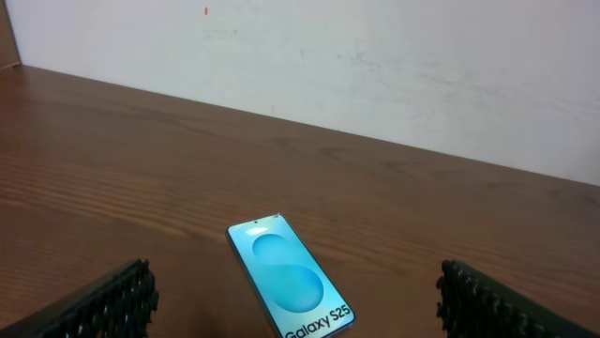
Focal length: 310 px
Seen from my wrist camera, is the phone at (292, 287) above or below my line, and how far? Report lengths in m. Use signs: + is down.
0.144
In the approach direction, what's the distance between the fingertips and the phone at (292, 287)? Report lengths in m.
0.129
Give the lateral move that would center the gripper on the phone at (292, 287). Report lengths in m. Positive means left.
0.009
